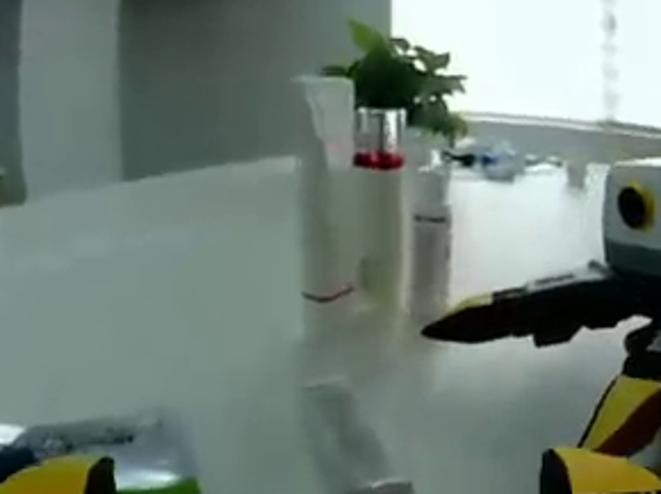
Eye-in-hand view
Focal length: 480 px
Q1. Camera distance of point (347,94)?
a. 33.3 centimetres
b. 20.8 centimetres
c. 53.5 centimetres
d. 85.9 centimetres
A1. a.

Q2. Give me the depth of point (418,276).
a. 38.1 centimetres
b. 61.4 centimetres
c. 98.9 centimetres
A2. a.

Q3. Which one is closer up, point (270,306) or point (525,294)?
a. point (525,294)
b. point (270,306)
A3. a.

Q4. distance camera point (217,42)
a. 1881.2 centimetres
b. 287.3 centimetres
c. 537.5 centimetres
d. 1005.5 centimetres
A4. b.

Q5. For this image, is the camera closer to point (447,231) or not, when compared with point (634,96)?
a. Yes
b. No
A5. a.

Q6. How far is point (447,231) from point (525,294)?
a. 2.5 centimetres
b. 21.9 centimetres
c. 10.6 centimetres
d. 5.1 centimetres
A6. c.

